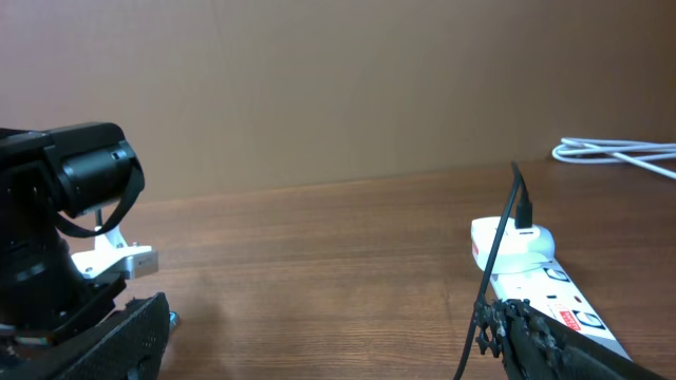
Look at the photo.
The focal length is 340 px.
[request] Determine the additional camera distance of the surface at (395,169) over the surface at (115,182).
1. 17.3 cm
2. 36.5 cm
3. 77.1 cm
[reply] 2
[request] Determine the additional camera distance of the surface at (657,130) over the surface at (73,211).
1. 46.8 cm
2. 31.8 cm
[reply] 2
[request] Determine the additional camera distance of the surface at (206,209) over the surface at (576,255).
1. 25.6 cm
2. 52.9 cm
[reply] 1
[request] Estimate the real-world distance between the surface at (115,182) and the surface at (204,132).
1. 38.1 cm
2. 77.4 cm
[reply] 1
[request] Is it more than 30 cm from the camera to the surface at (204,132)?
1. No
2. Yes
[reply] 2
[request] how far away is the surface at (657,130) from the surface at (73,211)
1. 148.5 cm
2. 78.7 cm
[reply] 2
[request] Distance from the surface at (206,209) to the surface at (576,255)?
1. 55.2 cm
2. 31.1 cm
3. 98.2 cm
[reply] 1
